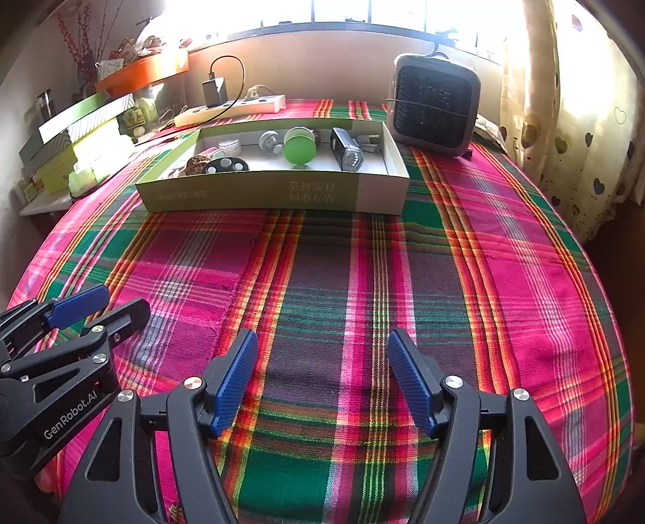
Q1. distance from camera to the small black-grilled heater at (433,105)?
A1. 23.0 cm

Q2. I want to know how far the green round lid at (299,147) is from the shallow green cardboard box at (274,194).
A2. 8.0 cm

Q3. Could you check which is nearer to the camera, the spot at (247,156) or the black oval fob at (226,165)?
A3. the black oval fob at (226,165)

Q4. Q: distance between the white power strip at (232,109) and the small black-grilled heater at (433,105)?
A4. 38.7 cm

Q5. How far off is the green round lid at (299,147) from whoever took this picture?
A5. 22.8 cm

